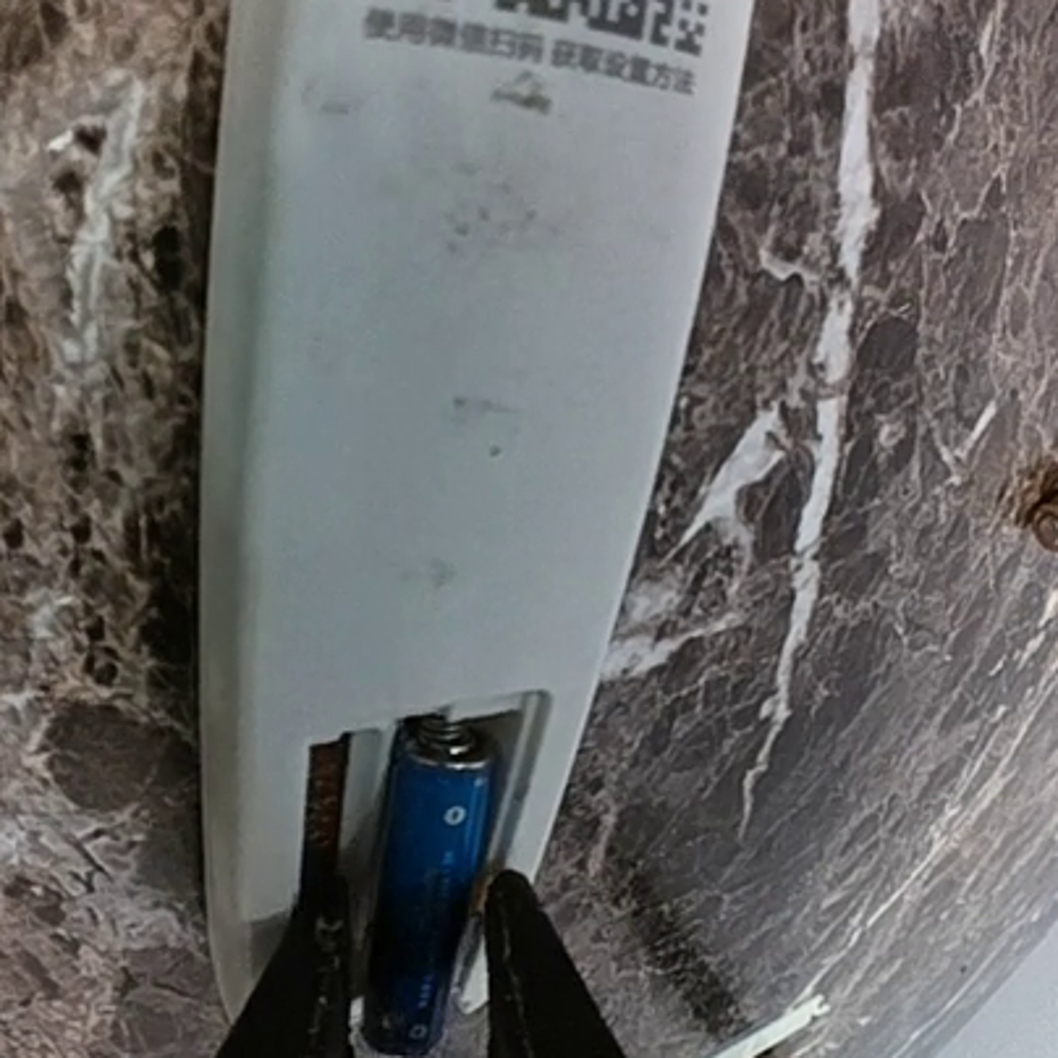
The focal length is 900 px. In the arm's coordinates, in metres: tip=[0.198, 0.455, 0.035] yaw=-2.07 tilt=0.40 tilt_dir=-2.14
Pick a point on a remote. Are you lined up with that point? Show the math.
Remote: pixel (470, 428)
Going straight down, the gripper lands at: (418, 910)
Error right in the image ≈ 0.003 m
Error up in the image ≈ 0.062 m
Image right, in the arm's axes = (cos(yaw), sin(yaw)) = (cos(-2.07), sin(-2.07)) = (-0.479, -0.878)
Image up, in the arm's axes = (-sin(yaw), cos(yaw)) = (0.878, -0.479)
Move = error right * image right + error up * image up = 0.003 * (-0.479, -0.878) + 0.062 * (0.878, -0.479) = (0.053, -0.032) m
New position = tip + move = (0.198, 0.455) + (0.053, -0.032) = (0.251, 0.423) m
Distance to move = sqrt(0.053^2 + (-0.032)^2) = 0.062 m
Lined up (within 0.02 m)? 0.062 >= 0.02, so no
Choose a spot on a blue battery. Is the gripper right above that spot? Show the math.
Blue battery: pixel (428, 847)
Going straight down, the gripper lands at: (418, 910)
Error right in the image ≈ -0.001 m
Error up in the image ≈ 0.016 m
Image right, in the arm's axes = (cos(yaw), sin(yaw)) = (cos(-2.07), sin(-2.07)) = (-0.479, -0.878)
Image up, in the arm's axes = (-sin(yaw), cos(yaw)) = (0.878, -0.479)
Move = error right * image right + error up * image up = -0.001 * (-0.479, -0.878) + 0.016 * (0.878, -0.479) = (0.015, -0.007) m
New position = tip + move = (0.198, 0.455) + (0.015, -0.007) = (0.213, 0.448) m
Distance to move = sqrt(0.015^2 + (-0.007)^2) = 0.017 m
Lined up (within 0.02 m)? 0.017 < 0.02, so yes
